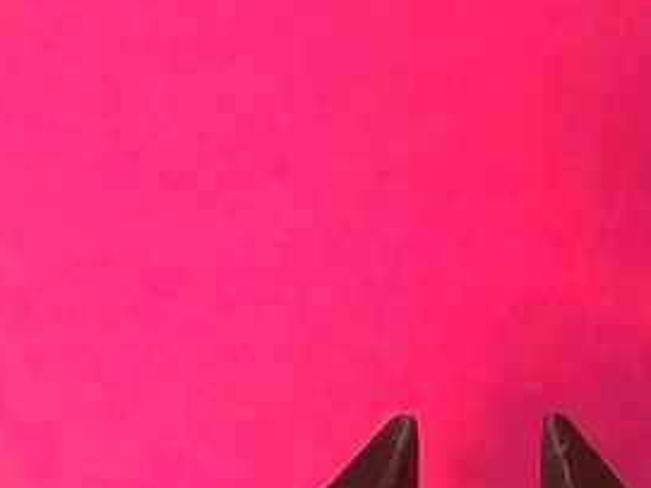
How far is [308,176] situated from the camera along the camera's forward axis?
0.188 meters

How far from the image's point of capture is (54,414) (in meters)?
0.225

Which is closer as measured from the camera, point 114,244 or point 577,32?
point 577,32

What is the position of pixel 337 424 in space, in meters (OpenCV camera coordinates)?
(0.003, 0.037, 0.193)

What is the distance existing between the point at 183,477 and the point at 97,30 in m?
0.096

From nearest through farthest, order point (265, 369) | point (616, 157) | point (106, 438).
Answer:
point (616, 157)
point (265, 369)
point (106, 438)

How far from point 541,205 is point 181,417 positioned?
9.2 cm

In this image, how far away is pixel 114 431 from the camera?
8.60 inches

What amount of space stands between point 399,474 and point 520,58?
8.3 cm

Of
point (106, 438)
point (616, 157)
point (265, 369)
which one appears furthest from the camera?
point (106, 438)

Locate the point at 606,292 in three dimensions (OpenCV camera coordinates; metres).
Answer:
(0.050, 0.008, 0.165)

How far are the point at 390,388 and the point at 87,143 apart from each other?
83 millimetres

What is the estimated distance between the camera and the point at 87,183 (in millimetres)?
213

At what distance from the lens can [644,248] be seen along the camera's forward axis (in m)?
0.161

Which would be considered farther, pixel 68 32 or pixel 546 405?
pixel 68 32

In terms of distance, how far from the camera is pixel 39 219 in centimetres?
22.0

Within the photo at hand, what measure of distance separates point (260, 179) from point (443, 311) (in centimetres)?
4.5

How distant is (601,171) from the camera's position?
163 mm

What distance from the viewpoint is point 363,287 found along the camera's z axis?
186 mm

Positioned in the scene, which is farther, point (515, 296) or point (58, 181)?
point (58, 181)

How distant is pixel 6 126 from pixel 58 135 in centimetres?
1.4

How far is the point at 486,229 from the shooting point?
6.83 inches

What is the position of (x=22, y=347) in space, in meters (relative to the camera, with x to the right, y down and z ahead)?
(-0.068, 0.024, 0.227)
